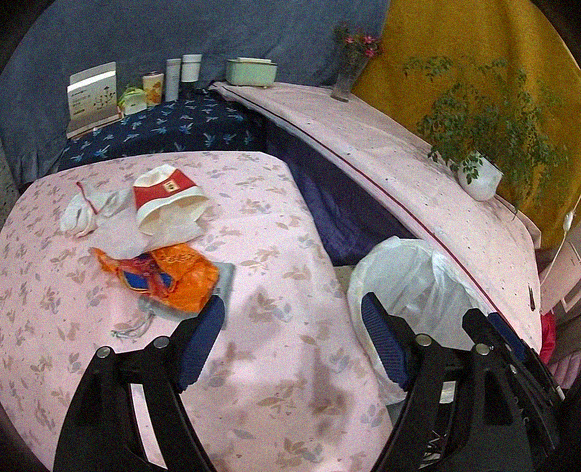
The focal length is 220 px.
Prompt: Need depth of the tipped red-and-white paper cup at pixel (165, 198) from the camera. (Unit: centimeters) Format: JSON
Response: {"estimate_cm": 21.1}

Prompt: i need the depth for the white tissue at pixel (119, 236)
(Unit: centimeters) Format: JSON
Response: {"estimate_cm": 19.1}

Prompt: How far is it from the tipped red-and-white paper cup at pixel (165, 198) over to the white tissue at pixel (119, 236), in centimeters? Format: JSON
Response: {"estimate_cm": 6.9}

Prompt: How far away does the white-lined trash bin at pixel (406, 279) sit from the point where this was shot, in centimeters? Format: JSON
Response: {"estimate_cm": 37.1}

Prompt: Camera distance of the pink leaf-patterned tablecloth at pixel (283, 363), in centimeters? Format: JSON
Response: {"estimate_cm": 19.0}

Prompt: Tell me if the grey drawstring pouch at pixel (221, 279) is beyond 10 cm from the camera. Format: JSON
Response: {"estimate": true}

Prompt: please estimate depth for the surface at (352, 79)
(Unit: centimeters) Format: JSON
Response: {"estimate_cm": 87.8}

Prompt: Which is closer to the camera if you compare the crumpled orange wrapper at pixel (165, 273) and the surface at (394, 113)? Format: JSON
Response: {"estimate": "crumpled orange wrapper at pixel (165, 273)"}

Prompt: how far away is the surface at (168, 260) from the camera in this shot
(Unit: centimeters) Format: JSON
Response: {"estimate_cm": 20.4}

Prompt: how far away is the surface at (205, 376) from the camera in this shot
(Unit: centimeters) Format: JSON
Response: {"estimate_cm": 16.3}

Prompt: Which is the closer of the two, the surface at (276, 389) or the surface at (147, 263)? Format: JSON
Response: {"estimate": "surface at (276, 389)"}

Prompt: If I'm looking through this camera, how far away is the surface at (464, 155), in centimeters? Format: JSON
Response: {"estimate_cm": 51.4}

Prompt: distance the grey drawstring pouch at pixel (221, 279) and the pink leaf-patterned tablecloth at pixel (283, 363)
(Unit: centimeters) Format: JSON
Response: {"estimate_cm": 10.7}

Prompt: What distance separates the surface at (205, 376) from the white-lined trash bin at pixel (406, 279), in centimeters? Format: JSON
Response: {"estimate_cm": 36.2}

